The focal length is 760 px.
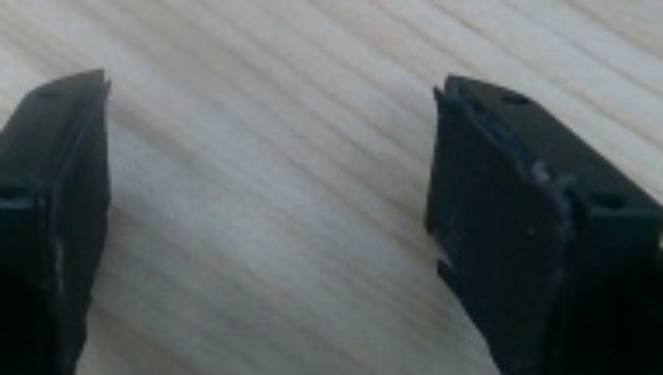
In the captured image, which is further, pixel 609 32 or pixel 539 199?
pixel 609 32

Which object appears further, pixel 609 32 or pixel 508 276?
pixel 609 32

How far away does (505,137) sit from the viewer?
0.08 m

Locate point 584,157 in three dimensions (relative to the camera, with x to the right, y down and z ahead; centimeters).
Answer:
(2.5, -0.3, 8.0)

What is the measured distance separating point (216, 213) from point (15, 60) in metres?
0.04

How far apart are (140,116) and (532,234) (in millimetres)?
62

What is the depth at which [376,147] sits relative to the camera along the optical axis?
0.390ft

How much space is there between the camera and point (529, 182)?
78 mm

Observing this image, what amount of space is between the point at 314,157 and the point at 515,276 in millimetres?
42

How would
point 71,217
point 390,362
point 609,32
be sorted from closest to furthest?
point 71,217, point 390,362, point 609,32

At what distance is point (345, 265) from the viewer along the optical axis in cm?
11.0

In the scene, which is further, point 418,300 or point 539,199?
point 418,300

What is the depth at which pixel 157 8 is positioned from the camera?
12.3 centimetres

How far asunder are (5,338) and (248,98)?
60 millimetres

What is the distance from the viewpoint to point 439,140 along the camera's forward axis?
95 millimetres

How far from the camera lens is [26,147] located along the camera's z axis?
0.07 metres

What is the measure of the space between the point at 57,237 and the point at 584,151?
5.3cm

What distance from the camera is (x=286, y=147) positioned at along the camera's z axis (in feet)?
0.38

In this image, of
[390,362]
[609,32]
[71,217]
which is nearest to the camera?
[71,217]

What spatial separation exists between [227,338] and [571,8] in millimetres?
82

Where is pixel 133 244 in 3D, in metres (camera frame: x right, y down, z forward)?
(-0.028, 0.008, 0.106)

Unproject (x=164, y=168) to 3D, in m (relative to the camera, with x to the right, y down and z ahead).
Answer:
(-0.025, -0.003, 0.112)

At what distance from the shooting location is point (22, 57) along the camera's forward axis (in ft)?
0.38
